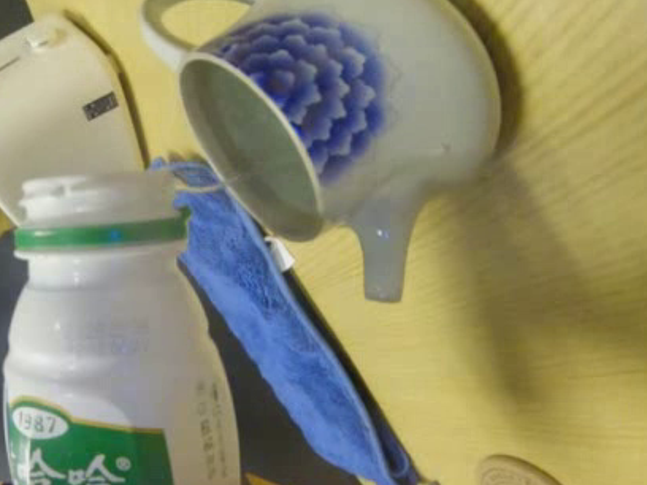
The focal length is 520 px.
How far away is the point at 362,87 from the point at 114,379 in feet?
0.293

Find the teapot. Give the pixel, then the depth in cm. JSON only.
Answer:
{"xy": [349, 97], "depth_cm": 11.3}

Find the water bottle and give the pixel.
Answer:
(119,439)

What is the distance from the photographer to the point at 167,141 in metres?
0.440

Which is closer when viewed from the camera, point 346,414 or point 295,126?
point 295,126

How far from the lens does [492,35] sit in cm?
13.1

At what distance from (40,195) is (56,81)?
37.6 cm

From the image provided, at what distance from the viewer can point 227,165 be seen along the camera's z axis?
16.5 centimetres

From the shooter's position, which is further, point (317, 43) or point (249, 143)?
point (249, 143)

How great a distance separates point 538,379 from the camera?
21.1cm

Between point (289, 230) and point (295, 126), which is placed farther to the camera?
point (289, 230)

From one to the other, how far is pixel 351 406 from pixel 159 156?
0.327m

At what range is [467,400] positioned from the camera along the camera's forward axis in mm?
277

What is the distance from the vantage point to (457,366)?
269 millimetres

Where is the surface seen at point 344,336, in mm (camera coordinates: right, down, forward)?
(19, 79, 383)

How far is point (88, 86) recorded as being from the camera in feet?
1.318

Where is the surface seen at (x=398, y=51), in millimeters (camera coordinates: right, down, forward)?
(22, -51, 116)

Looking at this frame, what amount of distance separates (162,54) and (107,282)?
0.095 metres

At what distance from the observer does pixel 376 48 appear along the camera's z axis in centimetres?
11.5
